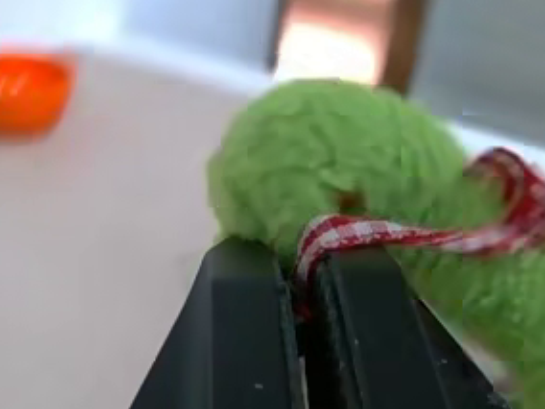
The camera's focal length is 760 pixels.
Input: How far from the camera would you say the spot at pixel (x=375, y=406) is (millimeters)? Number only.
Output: 64
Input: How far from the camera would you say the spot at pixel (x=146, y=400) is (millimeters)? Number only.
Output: 67
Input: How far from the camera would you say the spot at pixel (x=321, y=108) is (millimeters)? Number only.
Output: 103
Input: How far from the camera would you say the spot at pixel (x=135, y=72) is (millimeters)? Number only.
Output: 822
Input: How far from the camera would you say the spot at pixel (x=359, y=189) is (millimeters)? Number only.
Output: 98
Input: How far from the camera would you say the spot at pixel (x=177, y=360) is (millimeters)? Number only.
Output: 69
